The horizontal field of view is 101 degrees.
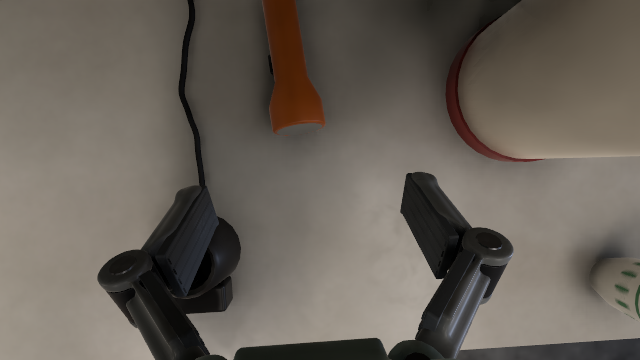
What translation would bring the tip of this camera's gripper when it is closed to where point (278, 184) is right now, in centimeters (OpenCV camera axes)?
(-4.1, -0.4, 16.3)

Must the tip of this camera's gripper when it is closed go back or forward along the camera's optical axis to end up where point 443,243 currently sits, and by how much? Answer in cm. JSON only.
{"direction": "back", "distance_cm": 3.9}

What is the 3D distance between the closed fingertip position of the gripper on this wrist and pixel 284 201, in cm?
16.8

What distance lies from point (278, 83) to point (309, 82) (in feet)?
0.10

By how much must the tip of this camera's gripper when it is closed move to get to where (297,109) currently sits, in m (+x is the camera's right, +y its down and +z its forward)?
(-0.015, -0.073, 0.104)

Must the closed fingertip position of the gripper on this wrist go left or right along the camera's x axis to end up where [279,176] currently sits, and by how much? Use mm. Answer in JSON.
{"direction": "left", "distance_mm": 40}

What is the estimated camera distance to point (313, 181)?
0.30 m

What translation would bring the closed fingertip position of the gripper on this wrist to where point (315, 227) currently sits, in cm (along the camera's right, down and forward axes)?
(0.1, 4.5, 16.6)

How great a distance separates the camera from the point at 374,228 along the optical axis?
0.30 meters

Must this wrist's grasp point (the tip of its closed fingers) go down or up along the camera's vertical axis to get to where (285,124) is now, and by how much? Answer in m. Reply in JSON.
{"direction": "up", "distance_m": 0.060}

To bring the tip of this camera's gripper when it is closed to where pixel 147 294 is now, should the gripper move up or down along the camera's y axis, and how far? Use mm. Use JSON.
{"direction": "down", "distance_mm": 25}

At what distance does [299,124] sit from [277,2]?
0.12 m

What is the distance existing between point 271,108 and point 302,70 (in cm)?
4.8

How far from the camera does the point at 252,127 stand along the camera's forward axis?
11.58 inches

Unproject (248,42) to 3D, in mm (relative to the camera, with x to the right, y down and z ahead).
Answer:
(-78, -150, 289)

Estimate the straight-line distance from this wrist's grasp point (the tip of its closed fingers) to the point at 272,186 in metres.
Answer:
0.17

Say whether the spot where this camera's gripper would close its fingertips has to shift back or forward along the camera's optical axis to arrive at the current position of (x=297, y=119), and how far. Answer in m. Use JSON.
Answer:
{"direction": "forward", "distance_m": 0.104}

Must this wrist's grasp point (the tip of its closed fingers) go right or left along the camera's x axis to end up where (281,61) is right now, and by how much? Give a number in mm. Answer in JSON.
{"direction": "left", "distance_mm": 31}

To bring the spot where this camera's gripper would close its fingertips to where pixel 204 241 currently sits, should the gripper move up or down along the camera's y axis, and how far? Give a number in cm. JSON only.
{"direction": "down", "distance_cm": 1.9}

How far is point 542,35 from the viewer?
6.90 inches
